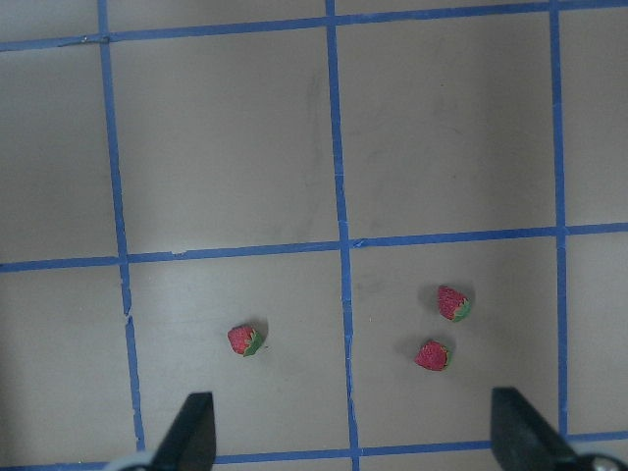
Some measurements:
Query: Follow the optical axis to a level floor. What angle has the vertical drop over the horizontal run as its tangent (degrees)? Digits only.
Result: 85
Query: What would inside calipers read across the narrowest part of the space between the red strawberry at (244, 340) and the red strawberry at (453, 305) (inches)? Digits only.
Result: 8
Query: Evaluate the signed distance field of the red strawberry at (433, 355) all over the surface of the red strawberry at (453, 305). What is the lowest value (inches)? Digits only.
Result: 1
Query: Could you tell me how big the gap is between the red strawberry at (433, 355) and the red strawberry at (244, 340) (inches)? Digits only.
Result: 7
